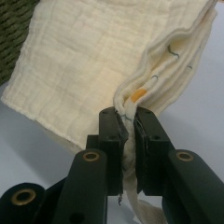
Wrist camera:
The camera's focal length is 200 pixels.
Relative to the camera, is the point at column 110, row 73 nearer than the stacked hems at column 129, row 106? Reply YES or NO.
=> NO
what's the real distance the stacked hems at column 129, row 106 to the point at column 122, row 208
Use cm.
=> 12.3 centimeters
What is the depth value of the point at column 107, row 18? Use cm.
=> 15.7 centimeters
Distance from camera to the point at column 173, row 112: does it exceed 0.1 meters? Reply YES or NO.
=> YES
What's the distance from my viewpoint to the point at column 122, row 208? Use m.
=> 0.190 meters
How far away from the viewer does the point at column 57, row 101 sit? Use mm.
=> 144 millimeters
